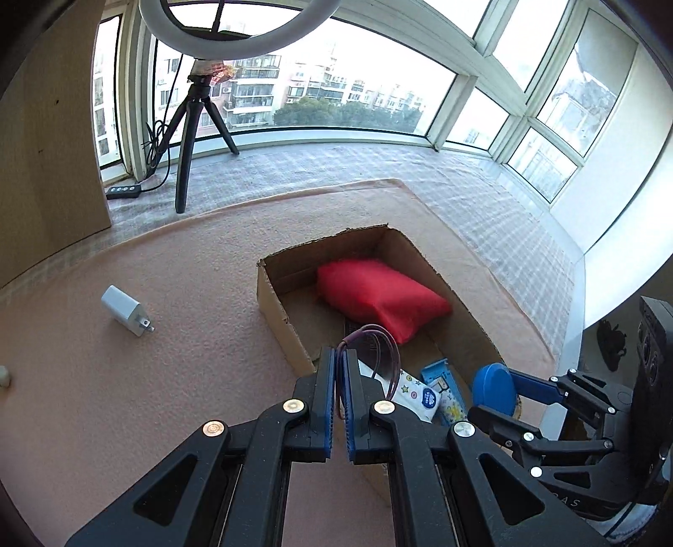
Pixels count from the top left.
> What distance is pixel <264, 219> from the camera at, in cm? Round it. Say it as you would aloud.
Thirty-three centimetres
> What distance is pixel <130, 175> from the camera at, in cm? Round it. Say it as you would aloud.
Thirty-one centimetres
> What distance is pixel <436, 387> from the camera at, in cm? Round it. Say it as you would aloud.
Twenty-three centimetres
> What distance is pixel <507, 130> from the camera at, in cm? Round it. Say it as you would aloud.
One hundred one centimetres
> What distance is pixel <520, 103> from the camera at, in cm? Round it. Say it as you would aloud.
Eighty centimetres
